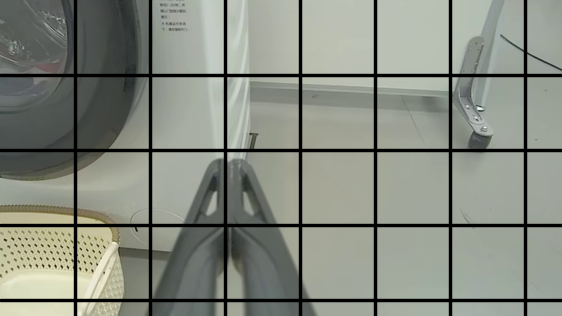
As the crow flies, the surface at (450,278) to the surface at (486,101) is 0.74 meters.
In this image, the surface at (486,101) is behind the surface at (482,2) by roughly 0.28 meters.
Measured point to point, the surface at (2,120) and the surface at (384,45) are 0.88 meters apart.
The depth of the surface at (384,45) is 0.98 meters.
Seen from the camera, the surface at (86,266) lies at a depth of 0.56 meters.
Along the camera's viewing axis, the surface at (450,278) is 0.65 meters out.
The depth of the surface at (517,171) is 0.91 meters.
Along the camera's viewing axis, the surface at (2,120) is 0.43 meters out.
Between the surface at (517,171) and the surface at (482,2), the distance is 0.40 meters.
